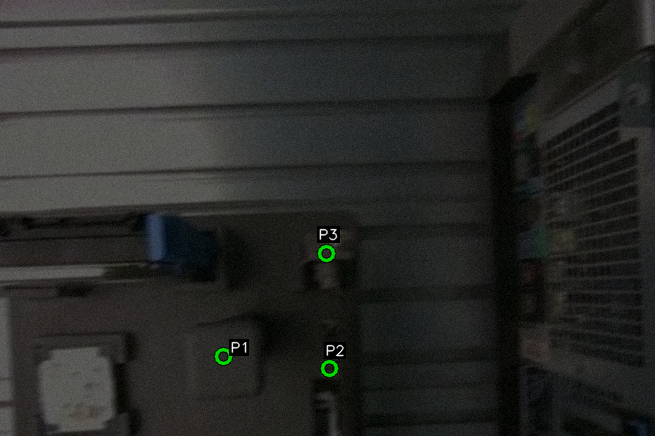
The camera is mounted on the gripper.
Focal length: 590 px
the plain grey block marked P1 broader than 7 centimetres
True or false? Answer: False
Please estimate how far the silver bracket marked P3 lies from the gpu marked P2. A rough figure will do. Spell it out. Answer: Seven centimetres
